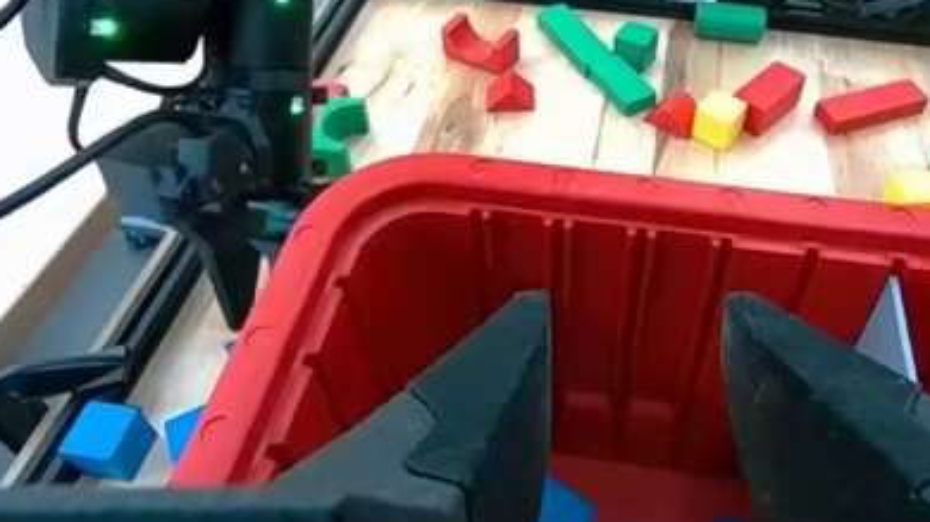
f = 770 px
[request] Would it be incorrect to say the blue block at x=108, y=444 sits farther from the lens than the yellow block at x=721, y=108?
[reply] Yes
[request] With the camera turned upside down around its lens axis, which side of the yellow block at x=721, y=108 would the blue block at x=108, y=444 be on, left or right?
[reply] Right
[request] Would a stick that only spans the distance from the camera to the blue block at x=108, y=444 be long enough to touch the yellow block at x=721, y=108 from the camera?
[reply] No
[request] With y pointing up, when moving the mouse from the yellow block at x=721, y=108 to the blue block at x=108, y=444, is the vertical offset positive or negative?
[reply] Negative
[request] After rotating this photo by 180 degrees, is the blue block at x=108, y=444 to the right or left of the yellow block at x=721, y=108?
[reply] Right
